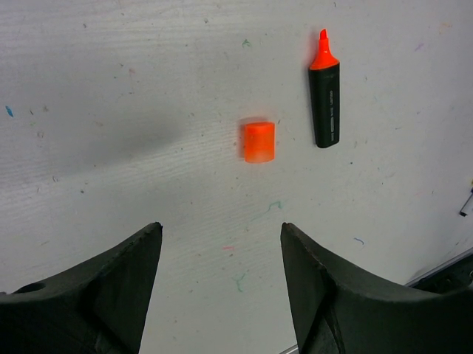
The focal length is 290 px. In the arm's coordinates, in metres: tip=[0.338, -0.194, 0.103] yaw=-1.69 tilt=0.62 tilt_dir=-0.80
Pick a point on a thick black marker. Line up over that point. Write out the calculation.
Thick black marker: at (324, 70)
Going straight down, the gripper lands at: (181, 170)
Error right in the image ≈ 0.118 m
Error up in the image ≈ 0.075 m
Image right, in the arm's axes = (cos(yaw), sin(yaw)) = (cos(-1.69), sin(-1.69)) = (-0.119, -0.993)
Image up, in the arm's axes = (-sin(yaw), cos(yaw)) = (0.993, -0.119)
Move = error right × image right + error up × image up = 0.118 × (-0.119, -0.993) + 0.075 × (0.993, -0.119) = (0.060, -0.126) m
New position = tip + move = (0.338, -0.194) + (0.060, -0.126) = (0.398, -0.320) m
Length of the move = √(0.060² + (-0.126)²) = 0.140 m
Lined up already (within 0.02 m)? 0.140 ≥ 0.02, so no
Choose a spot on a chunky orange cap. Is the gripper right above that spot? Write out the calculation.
Chunky orange cap: at (259, 149)
Going straight down, the gripper lands at: (181, 170)
Error right in the image ≈ 0.061 m
Error up in the image ≈ 0.014 m
Image right, in the arm's axes = (cos(yaw), sin(yaw)) = (cos(-1.69), sin(-1.69)) = (-0.119, -0.993)
Image up, in the arm's axes = (-sin(yaw), cos(yaw)) = (0.993, -0.119)
Move = error right × image right + error up × image up = 0.061 × (-0.119, -0.993) + 0.014 × (0.993, -0.119) = (0.007, -0.062) m
New position = tip + move = (0.338, -0.194) + (0.007, -0.062) = (0.345, -0.256) m
Length of the move = √(0.007² + (-0.062)²) = 0.062 m
Lined up (within 0.02 m)? 0.062 ≥ 0.02, so no
